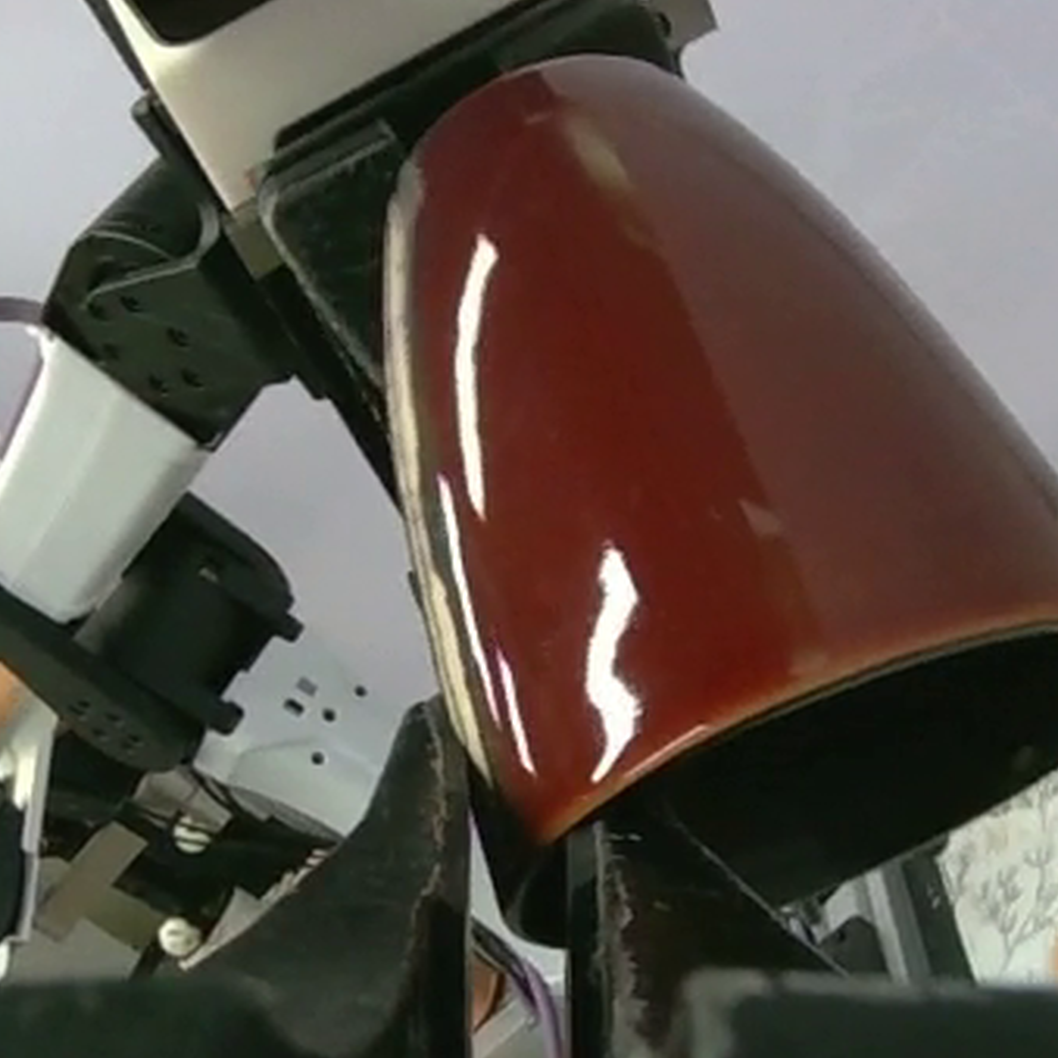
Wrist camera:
Prompt: Before I pick it up, is the mug wider than 3 in? True or false?
Response: False.

Prompt: What's the distance from my viewpoint to the mug? A rough figure will do.
Response: 5 in.

